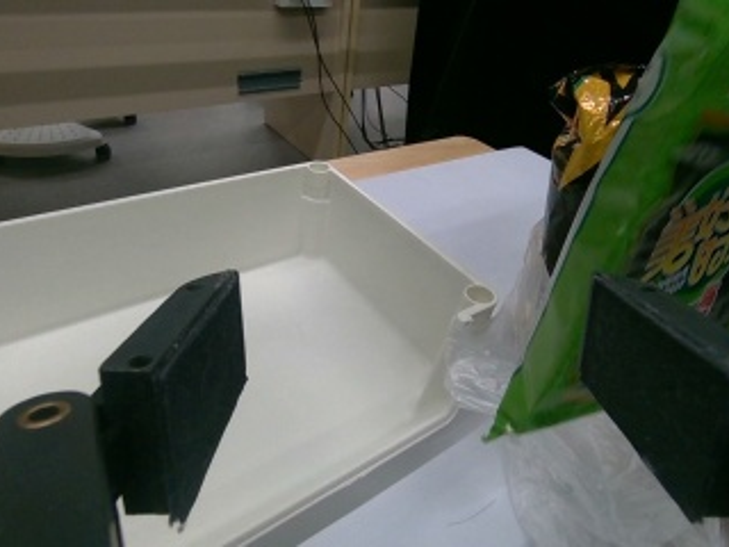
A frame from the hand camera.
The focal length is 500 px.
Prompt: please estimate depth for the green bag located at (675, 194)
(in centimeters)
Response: 13.1 cm or so.

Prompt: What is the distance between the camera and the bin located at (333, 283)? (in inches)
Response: 15.4 in, roughly.

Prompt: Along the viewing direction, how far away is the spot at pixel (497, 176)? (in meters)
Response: The spot at pixel (497, 176) sits about 0.590 m away.

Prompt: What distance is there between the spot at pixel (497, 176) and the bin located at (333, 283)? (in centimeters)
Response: My estimate is 29.7 cm.

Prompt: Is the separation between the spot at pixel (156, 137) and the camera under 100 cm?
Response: no

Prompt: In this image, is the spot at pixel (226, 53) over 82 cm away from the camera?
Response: yes

